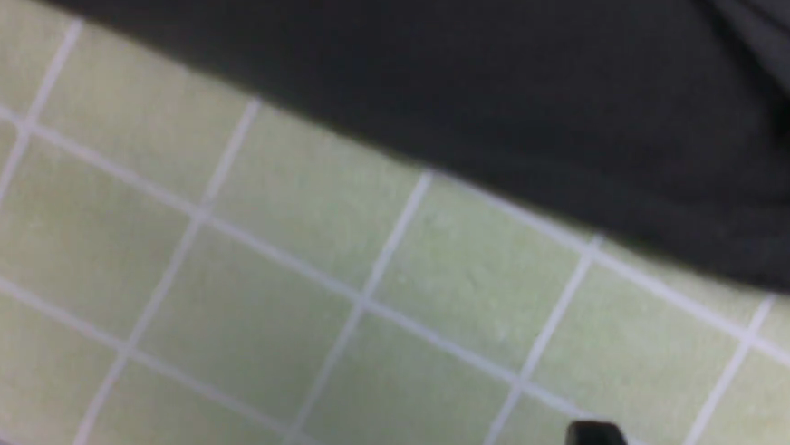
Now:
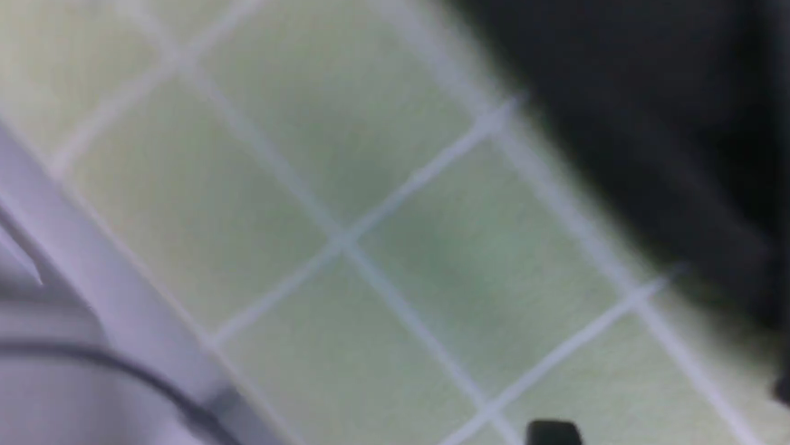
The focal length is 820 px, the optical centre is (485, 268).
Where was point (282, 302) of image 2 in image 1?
[117, 385]
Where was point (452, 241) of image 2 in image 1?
[227, 283]
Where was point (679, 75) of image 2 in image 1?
[343, 90]
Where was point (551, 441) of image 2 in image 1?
on the gripper
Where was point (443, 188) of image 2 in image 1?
[203, 246]
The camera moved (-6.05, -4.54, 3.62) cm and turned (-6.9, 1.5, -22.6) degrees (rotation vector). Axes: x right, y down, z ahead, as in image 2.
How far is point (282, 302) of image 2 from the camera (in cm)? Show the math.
In image 1: (117, 385)
Lens distortion: small
Without the rotation = (117, 385) rotated by (6.9, -1.5, 22.6) degrees = (93, 133)
Parallax in x = 93 - 282 = -189 px
Pixels from centre = 93 - 485 = -392 px
Depth = (focal length × move right - pixels from centre × move ahead) / parallax = (820 × (-6.05) - (-392) × 3.62) / (-189) = (-4961 - (-1419.04)) / (-189) = -3541.96 / (-189) = 18.7 cm
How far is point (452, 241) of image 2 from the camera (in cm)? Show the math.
In image 1: (227, 283)
Lens distortion: small
Without the rotation = (227, 283) rotated by (6.9, -1.5, 22.6) degrees = (234, 79)
Parallax in x = 234 - 452 = -218 px
Pixels from centre = 234 - 485 = -251 px
Depth = (focal length × move right - pixels from centre × move ahead) / parallax = (820 × (-6.05) - (-251) × 3.62) / (-218) = (-4961 - (-908.62)) / (-218) = -4052.38 / (-218) = 18.6 cm
